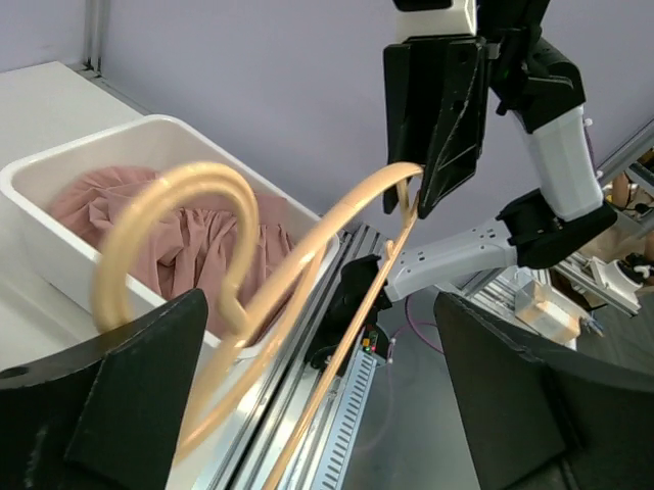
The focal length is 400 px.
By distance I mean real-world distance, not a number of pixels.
the spot at (x=587, y=387)–the spot at (x=37, y=158) distance:
55 centimetres
depth of the spot at (x=344, y=457):
55 centimetres
camera range to the spot at (x=258, y=135):
90 centimetres
range to the spot at (x=37, y=158):
45 centimetres
the spot at (x=587, y=387) range from camera:
7 centimetres
camera proximity the spot at (x=372, y=51) vs the spot at (x=441, y=142):
The spot at (x=441, y=142)
the spot at (x=159, y=151) range from camera:
63 centimetres
